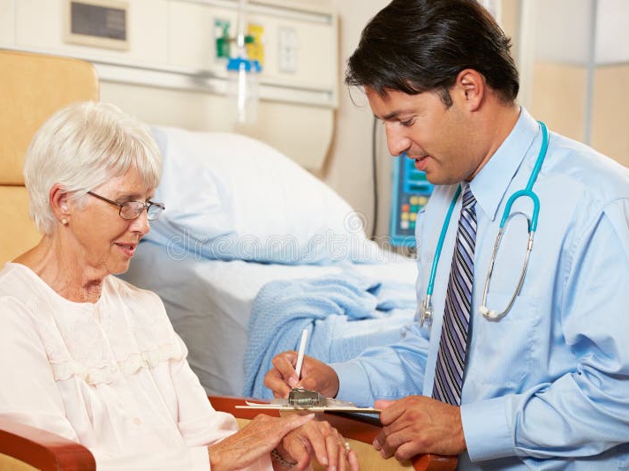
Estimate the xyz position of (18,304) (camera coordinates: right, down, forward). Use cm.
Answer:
(-46, 11, 125)

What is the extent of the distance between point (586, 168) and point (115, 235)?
79 centimetres

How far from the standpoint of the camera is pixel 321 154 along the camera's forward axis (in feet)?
11.5

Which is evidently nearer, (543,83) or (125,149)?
(125,149)

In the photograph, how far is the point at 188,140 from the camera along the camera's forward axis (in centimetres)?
271

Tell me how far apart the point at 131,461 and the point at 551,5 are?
105 inches

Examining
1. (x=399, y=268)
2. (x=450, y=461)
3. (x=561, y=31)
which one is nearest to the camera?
(x=450, y=461)

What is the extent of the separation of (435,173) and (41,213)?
2.24 feet

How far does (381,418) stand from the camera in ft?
4.32

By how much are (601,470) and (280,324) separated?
3.24 ft

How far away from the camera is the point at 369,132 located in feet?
11.6

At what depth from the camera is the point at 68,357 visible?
1.29 meters

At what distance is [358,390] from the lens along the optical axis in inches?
60.9

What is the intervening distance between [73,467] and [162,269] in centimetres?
148

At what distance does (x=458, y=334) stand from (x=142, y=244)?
1.50m

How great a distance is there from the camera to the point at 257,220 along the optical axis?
2.62 meters

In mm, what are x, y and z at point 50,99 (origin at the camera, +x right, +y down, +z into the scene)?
(-644, -333, 1979)

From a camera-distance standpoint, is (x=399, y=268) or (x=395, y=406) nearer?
(x=395, y=406)

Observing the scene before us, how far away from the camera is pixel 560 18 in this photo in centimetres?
323

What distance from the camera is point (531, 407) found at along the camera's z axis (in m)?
1.26

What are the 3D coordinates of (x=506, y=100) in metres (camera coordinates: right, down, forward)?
(0.34, -0.24, 1.44)

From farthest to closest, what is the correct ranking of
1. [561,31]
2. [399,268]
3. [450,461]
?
[561,31] → [399,268] → [450,461]

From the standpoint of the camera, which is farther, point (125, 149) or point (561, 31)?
point (561, 31)
